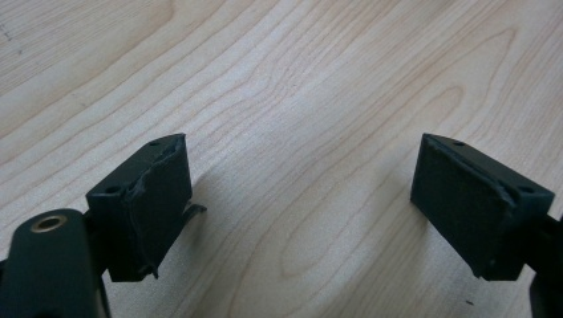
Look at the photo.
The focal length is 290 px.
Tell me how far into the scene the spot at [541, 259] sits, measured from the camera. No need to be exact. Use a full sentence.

Along the camera's viewing axis, the spot at [541, 259] is 5 centimeters out.

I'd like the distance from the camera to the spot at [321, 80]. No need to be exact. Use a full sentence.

The spot at [321, 80] has a depth from the camera of 12 centimeters.

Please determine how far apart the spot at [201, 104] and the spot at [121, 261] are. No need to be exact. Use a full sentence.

Measured in 3D, the distance from the spot at [201, 104] to the spot at [121, 261] is 7 centimeters.

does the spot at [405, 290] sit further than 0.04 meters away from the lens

yes

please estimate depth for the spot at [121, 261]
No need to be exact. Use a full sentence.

The spot at [121, 261] is at a depth of 6 centimeters.

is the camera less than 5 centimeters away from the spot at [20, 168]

no

